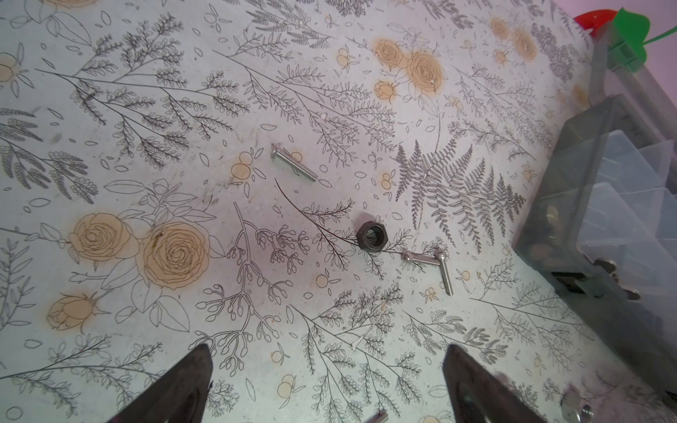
**Question:** The silver screw at [278, 153]: left or right of the hand?
Options: left | right
**Answer:** left

**Question:** Distance from the jaw tips to the black nut along the approach axis?
Options: 14.6 cm | 10.1 cm
**Answer:** 10.1 cm

**Question:** How far in front of the tool tip does the silver screw at [278, 153] sit along the gripper's pointing direction, ignoring sideways offset?
Options: 11.7 cm | 5.6 cm | 24.4 cm
**Answer:** 11.7 cm

**Question:** What lateral offset separates the black nut from the gripper's fingertips?
Options: right 3.3 cm | left 3.3 cm
**Answer:** right 3.3 cm

